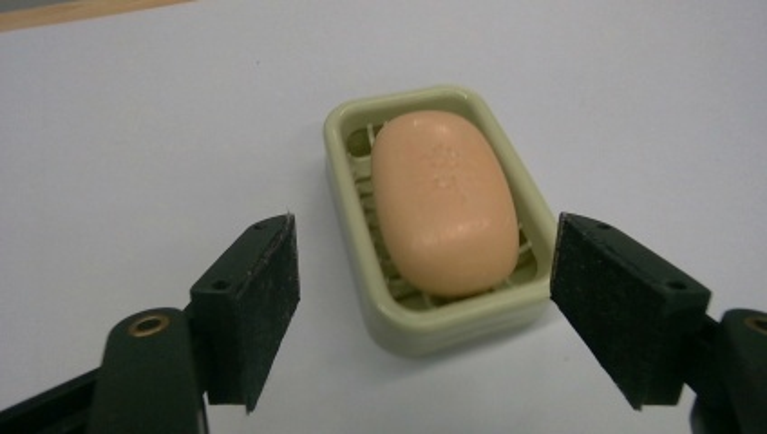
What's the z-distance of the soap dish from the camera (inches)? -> I'd say 5.6 inches.
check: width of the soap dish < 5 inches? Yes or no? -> Yes
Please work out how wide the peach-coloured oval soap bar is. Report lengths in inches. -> Approximately 2.2 inches.
